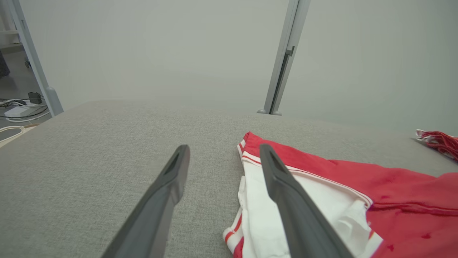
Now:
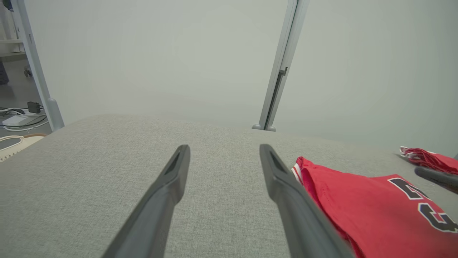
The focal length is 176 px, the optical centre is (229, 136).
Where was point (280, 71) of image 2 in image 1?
[286, 52]
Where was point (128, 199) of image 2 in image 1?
[121, 187]
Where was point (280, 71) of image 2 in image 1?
[287, 51]
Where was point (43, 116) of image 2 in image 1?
[45, 107]
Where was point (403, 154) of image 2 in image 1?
[419, 137]
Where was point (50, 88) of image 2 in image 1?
[48, 77]
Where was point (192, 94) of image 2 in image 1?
[193, 78]
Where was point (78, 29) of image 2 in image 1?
[72, 13]
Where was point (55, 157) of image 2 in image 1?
[47, 145]
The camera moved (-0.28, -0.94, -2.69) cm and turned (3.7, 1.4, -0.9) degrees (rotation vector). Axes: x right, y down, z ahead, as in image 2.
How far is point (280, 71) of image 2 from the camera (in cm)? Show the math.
Same point in image 1: (286, 52)
Lens distortion: small
Corrected for the turn = (286, 52) rotated by (-3.7, -1.4, 0.9) degrees = (281, 67)
Disparity in y = 67 - 71 = -4 px, too small to triangulate
Estimated depth ≈ 72.8 cm
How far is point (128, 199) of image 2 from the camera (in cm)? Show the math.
Same point in image 1: (121, 187)
Lens distortion: small
Corrected for the turn = (121, 187) rotated by (-3.7, -1.4, 0.9) degrees = (112, 199)
Disparity in x = 112 - 128 = -16 px
Pixels from centre = 112 - 229 = -117 px
Depth = (focal length · move right - pixels from centre · move ahead) / disparity = (176 · (-0.28) - (-117) · (-2.69)) / (-16) = (-49.28 - 314.73) / (-16) = -364.01 / (-16) = 22.8 cm
